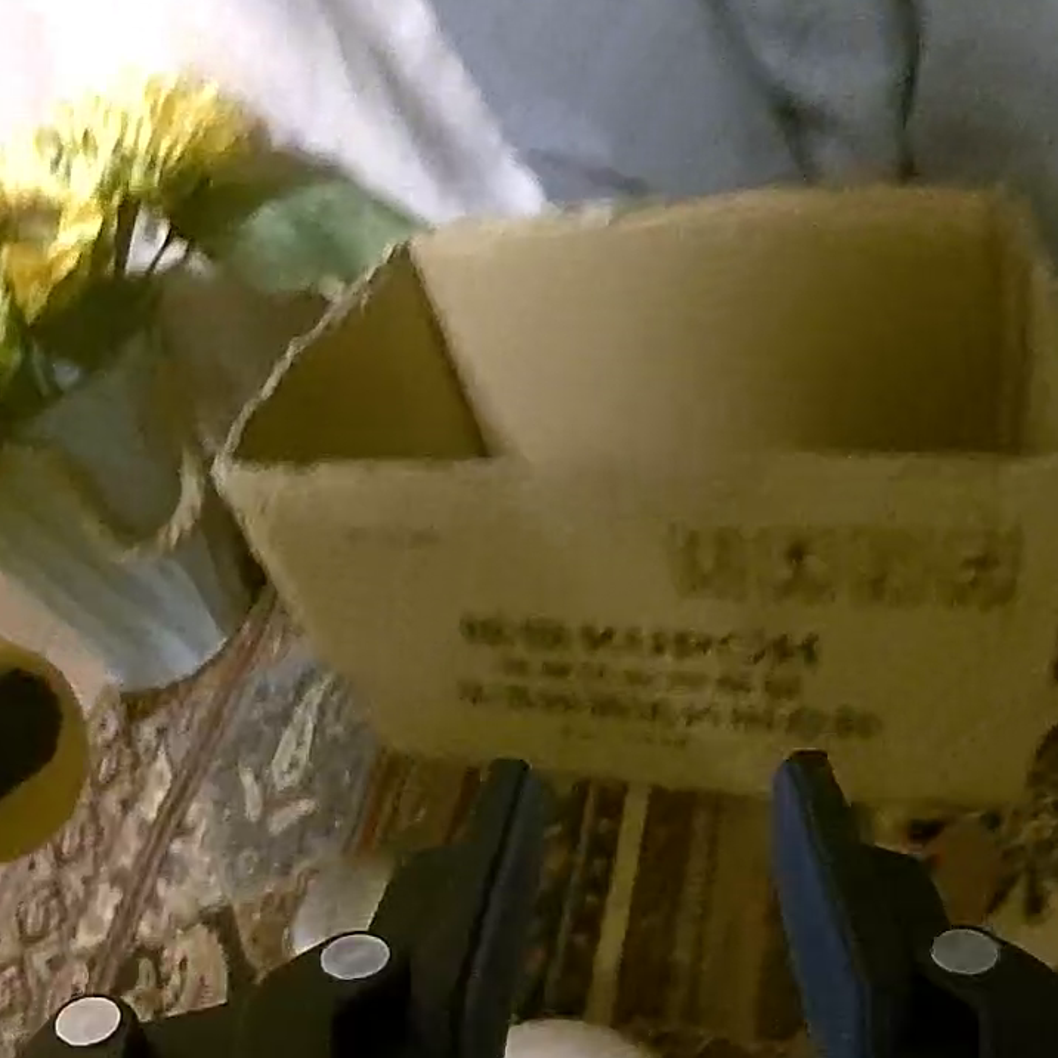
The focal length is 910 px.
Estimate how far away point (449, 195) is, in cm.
39.3
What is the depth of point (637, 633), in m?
0.243
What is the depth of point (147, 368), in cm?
32.5
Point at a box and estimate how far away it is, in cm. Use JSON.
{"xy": [684, 566], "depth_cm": 22.0}
